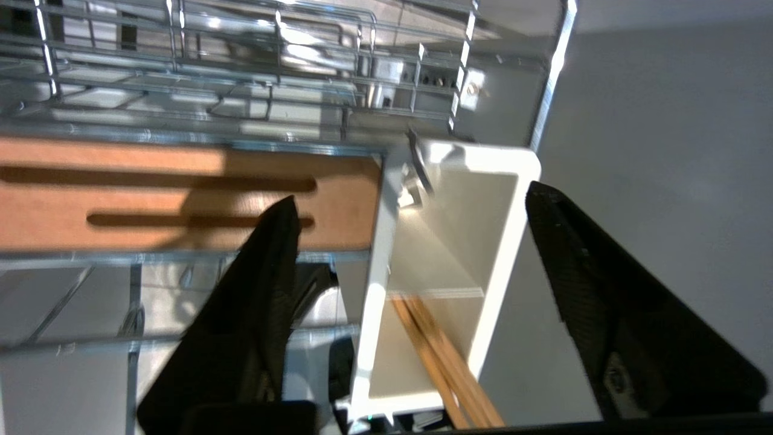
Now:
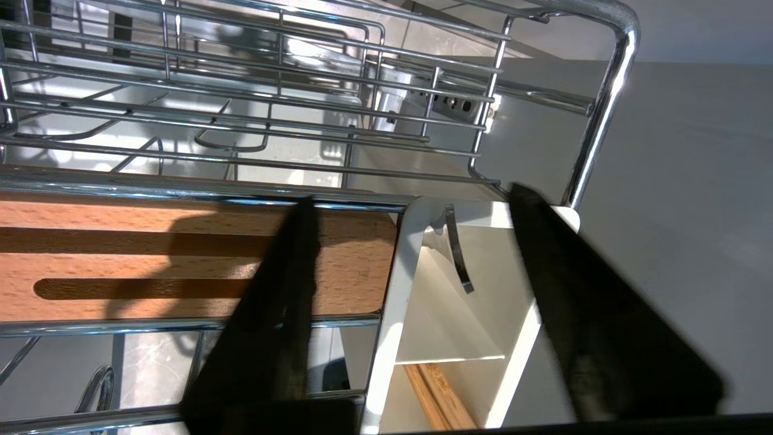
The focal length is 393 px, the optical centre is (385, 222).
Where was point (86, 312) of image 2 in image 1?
[128, 241]
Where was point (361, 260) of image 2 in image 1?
[351, 198]
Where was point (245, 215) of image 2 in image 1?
[253, 158]
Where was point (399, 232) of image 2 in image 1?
[382, 175]
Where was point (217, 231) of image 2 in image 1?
[231, 171]
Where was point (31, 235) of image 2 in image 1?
[85, 173]
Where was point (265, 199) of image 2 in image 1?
[268, 143]
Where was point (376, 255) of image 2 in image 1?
[363, 194]
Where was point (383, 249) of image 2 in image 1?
[369, 189]
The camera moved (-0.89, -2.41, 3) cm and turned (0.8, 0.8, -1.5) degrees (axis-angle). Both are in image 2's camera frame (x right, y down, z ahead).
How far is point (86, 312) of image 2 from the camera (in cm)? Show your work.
Match in image 1: (128, 241)
Lens distortion: small
Without the rotation = (128, 241) rotated by (-0.8, -0.8, 1.5) degrees = (119, 240)
Parallax in y = 240 - 312 = -72 px
Pixels from centre = 240 - 222 = 18 px
Depth = (focal length × move down - pixels from centre × move ahead) / parallax = (393 × (-2.41) - 18 × 3) / (-72) = (-947.13 - 54) / (-72) = -1001.13 / (-72) = 13.9 cm
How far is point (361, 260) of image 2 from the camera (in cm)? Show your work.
Match in image 1: (351, 198)
Lens distortion: small
Without the rotation = (351, 198) rotated by (-0.8, -0.8, 1.5) degrees = (346, 203)
Parallax in y = 203 - 260 = -57 px
Pixels from centre = 203 - 222 = -19 px
Depth = (focal length × move down - pixels from centre × move ahead) / parallax = (393 × (-2.41) - (-19) × 3) / (-57) = (-947.13 - (-57)) / (-57) = -890.13 / (-57) = 15.6 cm
